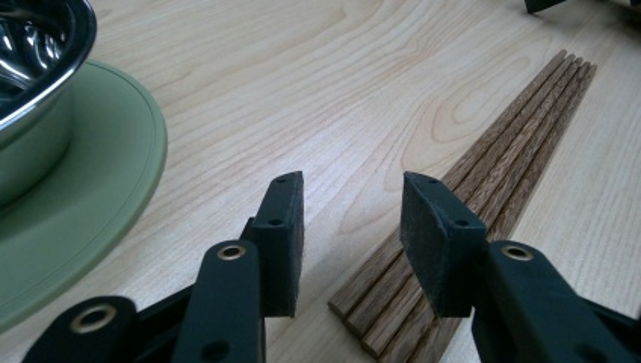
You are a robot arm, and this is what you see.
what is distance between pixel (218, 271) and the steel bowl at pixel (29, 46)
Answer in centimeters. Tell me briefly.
Approximately 17.2 centimeters.
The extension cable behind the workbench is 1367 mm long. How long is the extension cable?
1367 mm
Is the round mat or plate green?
Yes, it is a muted green.
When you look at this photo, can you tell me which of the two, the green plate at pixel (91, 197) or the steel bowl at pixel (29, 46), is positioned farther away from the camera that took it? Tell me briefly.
Farther: the steel bowl
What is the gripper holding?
Nothing, its jaws are empty
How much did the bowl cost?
I can't tell the bowl's price from the photo.
